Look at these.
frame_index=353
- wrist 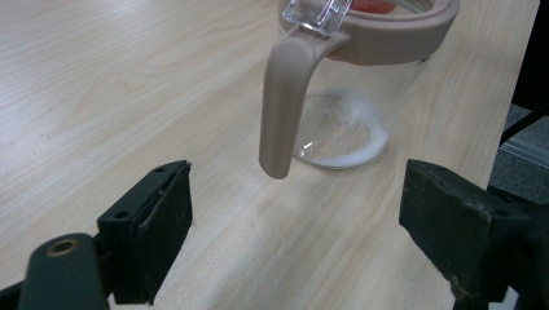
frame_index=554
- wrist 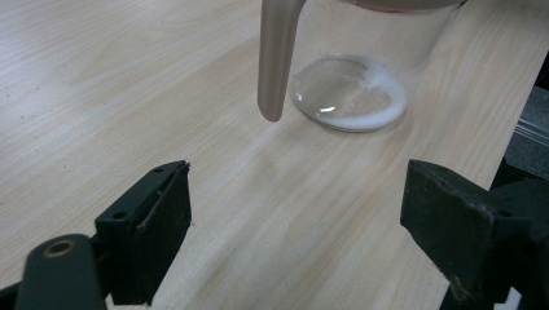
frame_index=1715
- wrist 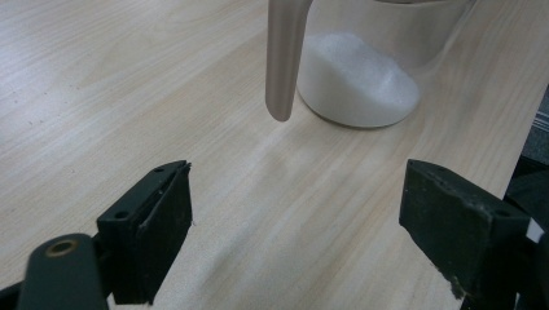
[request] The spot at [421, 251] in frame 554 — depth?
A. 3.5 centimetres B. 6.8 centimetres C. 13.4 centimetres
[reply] C
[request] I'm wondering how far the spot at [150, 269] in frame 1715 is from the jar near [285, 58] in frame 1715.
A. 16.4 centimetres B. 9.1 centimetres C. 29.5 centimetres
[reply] B
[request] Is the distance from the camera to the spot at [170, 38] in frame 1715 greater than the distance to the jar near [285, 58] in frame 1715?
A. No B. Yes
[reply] B
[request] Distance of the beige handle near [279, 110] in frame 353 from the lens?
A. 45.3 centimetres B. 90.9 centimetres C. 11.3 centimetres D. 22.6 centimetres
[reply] C
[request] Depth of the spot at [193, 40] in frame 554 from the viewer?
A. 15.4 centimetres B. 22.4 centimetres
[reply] B
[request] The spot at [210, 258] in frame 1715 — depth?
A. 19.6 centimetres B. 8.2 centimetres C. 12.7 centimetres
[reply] C
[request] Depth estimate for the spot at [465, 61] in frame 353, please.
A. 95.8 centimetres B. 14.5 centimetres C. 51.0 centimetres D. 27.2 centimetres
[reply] D
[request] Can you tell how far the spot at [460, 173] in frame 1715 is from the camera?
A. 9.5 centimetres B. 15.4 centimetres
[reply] B
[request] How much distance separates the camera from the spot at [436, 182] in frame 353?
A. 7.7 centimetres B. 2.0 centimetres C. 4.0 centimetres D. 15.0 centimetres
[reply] A
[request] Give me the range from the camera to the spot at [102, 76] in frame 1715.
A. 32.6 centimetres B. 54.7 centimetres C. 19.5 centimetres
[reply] C
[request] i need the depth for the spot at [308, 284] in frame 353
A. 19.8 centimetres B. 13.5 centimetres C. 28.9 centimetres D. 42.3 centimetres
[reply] B
